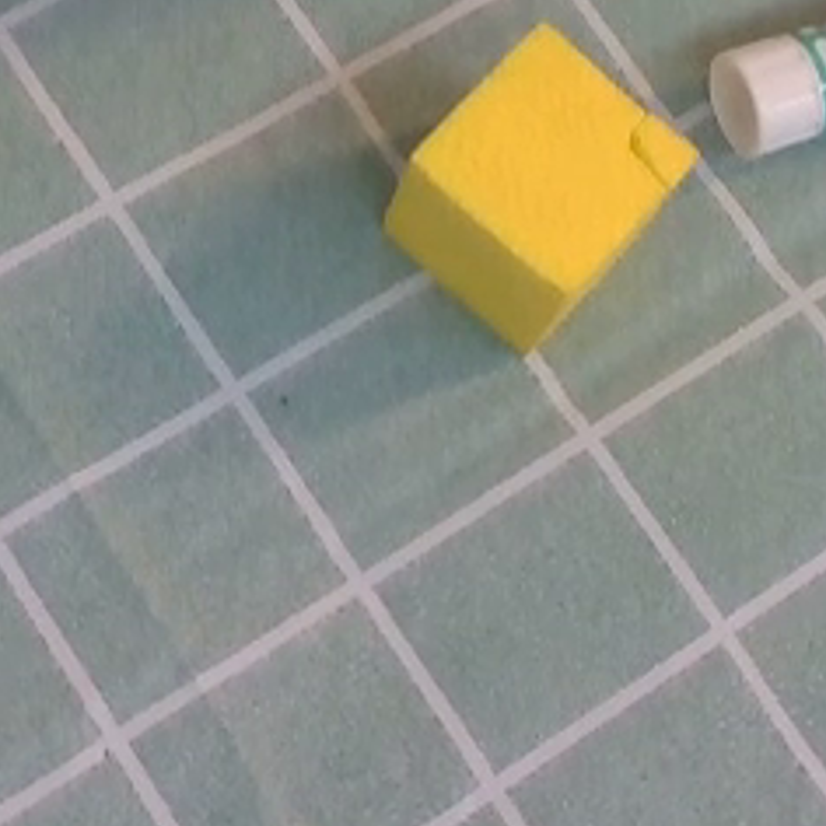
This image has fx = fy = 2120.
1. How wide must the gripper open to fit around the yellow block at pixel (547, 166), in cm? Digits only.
4.6
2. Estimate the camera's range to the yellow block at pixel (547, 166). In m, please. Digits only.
0.350
